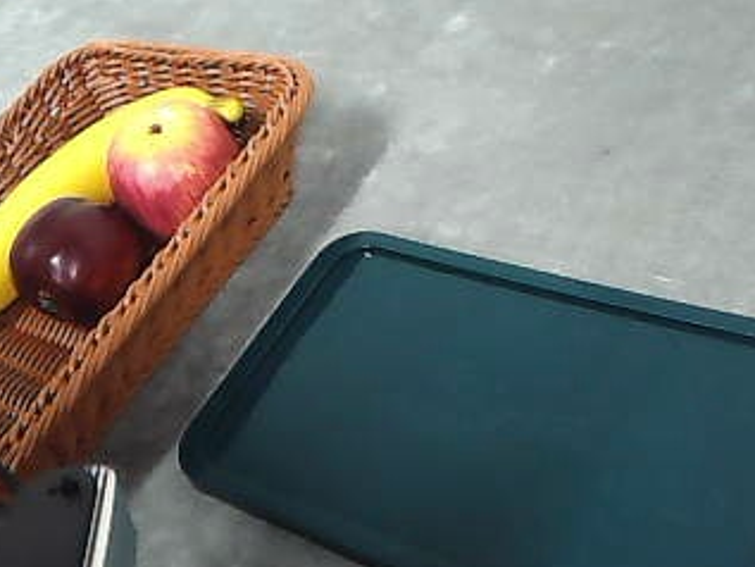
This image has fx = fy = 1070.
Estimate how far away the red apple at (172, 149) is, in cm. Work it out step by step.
True size ≈ 6.6 cm
Edge pixels: (125, 207), (207, 108)
Size in pixels = √((207 - 125)² + (207 - 108)²) = 129 px
Distance from the camera = focal length · true size / size in pixels = 1070 · 6.6 / 129 = 54.7 cm
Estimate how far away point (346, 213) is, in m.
0.585
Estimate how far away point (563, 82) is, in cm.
60.4
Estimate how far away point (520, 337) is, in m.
0.489
